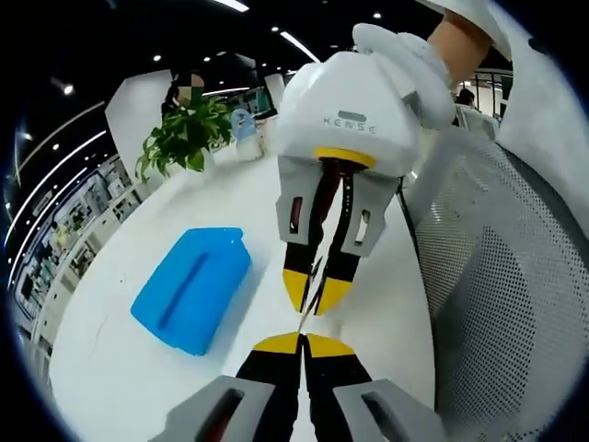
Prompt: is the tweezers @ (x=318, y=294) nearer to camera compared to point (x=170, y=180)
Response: Yes.

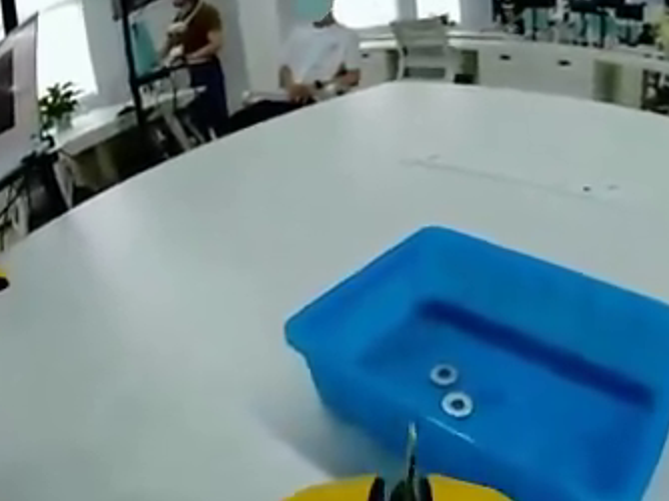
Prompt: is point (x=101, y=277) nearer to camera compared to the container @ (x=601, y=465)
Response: No.

